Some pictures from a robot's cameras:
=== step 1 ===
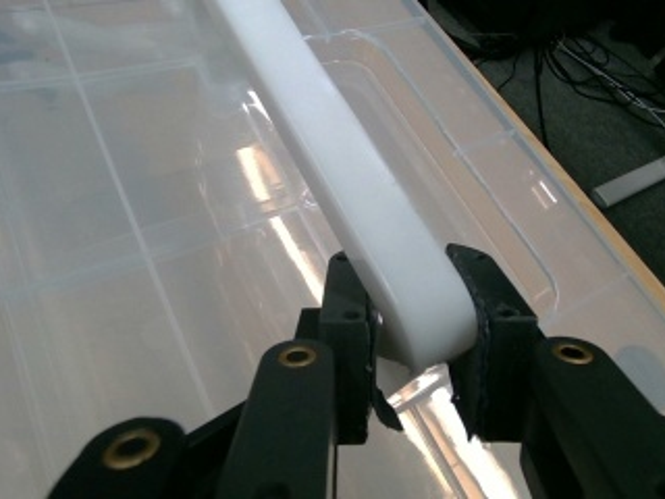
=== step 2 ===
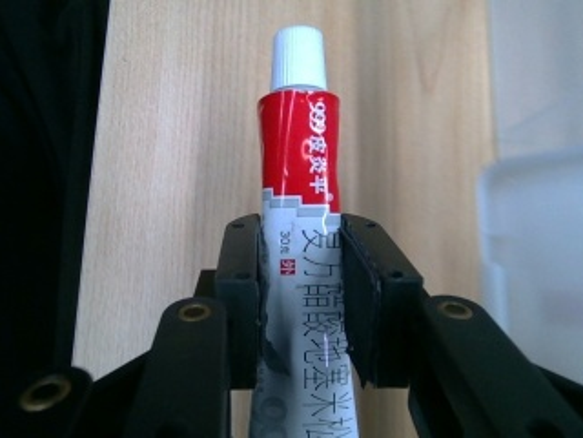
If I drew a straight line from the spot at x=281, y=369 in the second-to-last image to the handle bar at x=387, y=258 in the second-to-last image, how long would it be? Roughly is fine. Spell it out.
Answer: Three centimetres
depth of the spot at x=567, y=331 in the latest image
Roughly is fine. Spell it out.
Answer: Fifteen centimetres
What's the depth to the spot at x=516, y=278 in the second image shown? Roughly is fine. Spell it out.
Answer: Fifteen centimetres
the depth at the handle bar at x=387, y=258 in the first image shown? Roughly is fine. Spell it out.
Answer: Nine centimetres
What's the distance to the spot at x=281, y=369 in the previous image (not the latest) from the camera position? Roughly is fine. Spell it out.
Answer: Seven centimetres
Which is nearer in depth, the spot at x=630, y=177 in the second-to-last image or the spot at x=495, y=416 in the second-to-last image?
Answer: The spot at x=495, y=416 in the second-to-last image
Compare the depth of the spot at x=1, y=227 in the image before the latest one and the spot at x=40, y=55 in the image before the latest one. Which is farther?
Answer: The spot at x=40, y=55 in the image before the latest one
